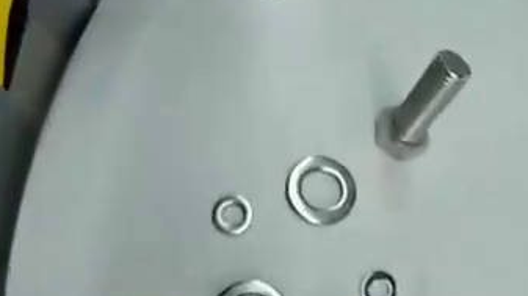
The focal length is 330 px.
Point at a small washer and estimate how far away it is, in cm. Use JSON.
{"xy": [232, 201], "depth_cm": 16.0}
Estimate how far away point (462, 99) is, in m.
0.196
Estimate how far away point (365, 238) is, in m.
0.155
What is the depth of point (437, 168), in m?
0.173
